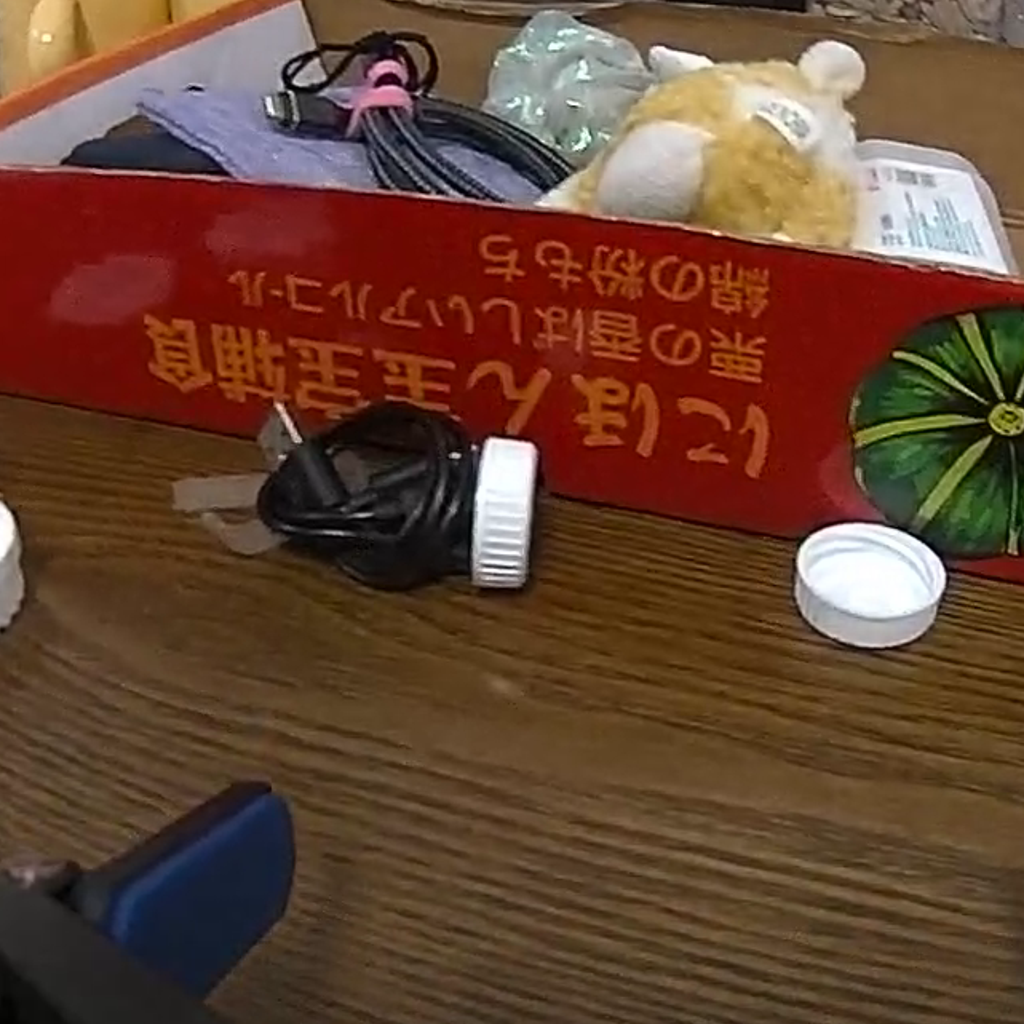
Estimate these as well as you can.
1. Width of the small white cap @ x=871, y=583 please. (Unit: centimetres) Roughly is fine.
About 3 cm, judging by the image.
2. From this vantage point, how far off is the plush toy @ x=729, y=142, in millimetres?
Around 219 mm.
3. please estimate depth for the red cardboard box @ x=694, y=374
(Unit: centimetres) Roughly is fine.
Depth: 24 cm.
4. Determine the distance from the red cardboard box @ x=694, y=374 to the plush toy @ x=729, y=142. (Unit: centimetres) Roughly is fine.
5 cm or so.
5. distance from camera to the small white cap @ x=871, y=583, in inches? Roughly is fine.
9 in, roughly.
